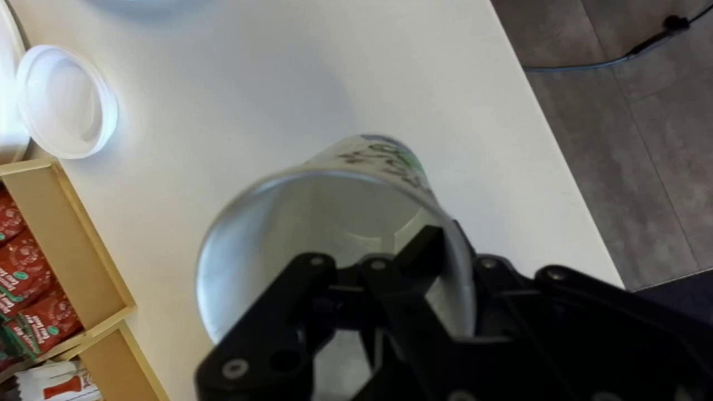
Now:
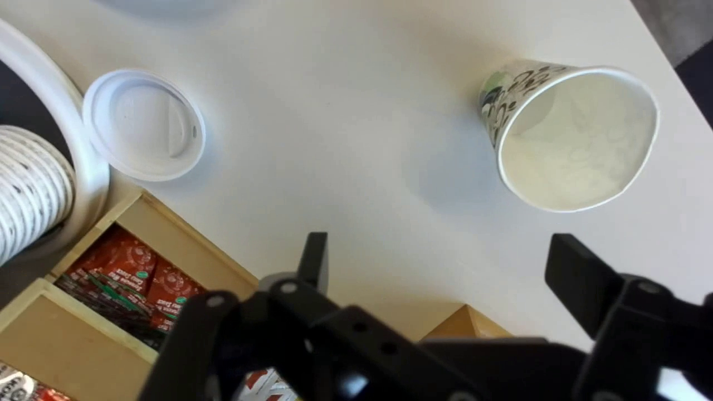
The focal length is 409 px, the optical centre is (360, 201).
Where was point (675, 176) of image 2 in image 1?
hidden
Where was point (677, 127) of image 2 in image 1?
hidden
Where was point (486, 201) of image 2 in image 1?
hidden
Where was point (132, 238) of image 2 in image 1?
[10, 199]
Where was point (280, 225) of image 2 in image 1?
[163, 243]
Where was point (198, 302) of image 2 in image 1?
on the gripper
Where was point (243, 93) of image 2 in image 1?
[158, 102]
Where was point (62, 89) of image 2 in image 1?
[8, 48]
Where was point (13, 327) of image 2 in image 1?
out of view
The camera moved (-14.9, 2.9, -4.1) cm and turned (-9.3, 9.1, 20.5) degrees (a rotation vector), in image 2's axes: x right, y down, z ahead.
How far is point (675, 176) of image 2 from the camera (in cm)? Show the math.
Match in image 1: hidden, so can't triangulate
Estimated depth ≈ 35.9 cm
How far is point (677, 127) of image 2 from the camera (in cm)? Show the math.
Match in image 1: hidden, so can't triangulate
Estimated depth ≈ 33.9 cm
